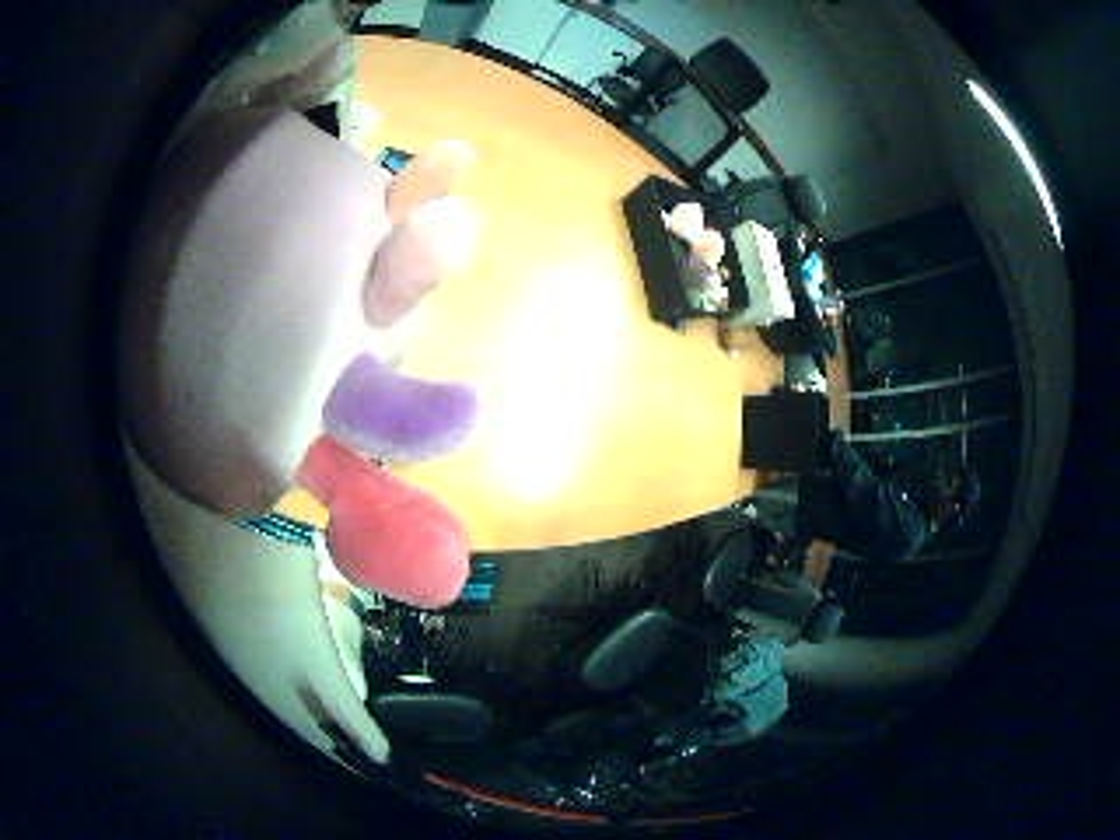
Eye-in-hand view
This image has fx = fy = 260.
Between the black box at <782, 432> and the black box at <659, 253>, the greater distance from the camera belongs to the black box at <782, 432>.
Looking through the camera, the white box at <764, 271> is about 73.1 cm away.
